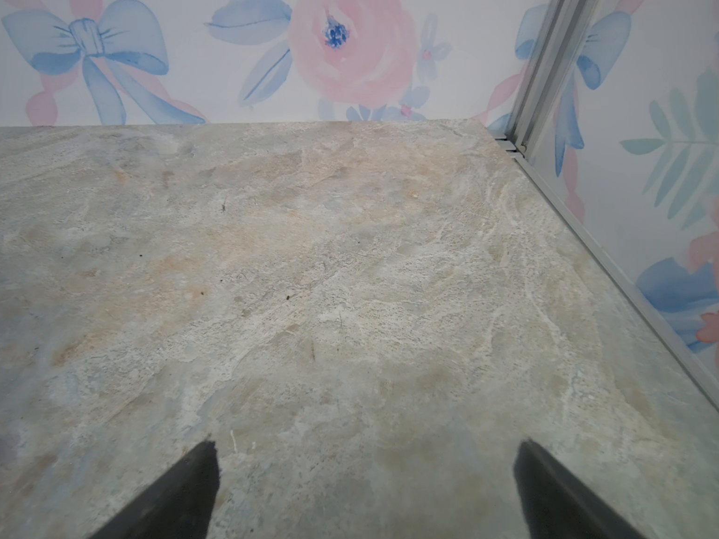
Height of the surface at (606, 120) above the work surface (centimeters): 4.5
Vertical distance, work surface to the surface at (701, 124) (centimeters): 7.9
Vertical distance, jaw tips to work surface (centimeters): 7.4
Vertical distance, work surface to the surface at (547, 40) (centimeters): 8.6
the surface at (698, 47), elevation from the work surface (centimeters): 11.7
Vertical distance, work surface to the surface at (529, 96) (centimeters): 3.1
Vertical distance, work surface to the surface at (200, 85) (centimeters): 3.3
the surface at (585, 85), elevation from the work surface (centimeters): 6.0
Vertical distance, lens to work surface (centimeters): 17.8
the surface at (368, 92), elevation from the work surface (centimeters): 2.6
